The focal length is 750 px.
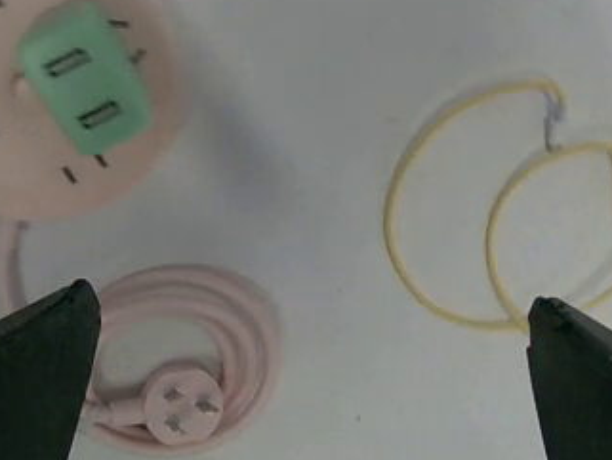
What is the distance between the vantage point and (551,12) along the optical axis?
33.8 centimetres

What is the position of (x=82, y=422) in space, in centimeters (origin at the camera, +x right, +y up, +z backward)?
(-10.2, -8.8, -34.7)

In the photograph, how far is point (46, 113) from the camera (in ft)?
0.893

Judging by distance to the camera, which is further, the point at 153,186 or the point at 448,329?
the point at 448,329

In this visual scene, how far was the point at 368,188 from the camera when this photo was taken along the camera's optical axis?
0.349 m

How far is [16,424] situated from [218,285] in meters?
0.229

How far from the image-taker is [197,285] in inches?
13.57

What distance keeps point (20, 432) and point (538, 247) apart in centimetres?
31.9

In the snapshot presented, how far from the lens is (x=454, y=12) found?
1.070ft

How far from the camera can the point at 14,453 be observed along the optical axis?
11.6cm

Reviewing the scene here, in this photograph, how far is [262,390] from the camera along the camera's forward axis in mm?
374

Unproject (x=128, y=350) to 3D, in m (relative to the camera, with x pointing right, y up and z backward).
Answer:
(-0.082, -0.055, -0.350)

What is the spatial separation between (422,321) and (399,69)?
13.4 cm

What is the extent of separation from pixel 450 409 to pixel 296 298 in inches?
4.79

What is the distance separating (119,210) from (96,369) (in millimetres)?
78

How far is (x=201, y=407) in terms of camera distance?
34.5 centimetres

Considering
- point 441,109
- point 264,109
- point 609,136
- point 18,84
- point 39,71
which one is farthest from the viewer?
point 609,136

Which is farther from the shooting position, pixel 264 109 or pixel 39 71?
pixel 264 109

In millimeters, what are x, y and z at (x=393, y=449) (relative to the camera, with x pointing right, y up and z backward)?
(49, -123, -417)

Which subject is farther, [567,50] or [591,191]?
[591,191]

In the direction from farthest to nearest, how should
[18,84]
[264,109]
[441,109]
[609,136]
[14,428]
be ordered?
[609,136] → [441,109] → [264,109] → [18,84] → [14,428]

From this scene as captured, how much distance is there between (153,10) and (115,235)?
97mm

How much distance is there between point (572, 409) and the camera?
0.386ft
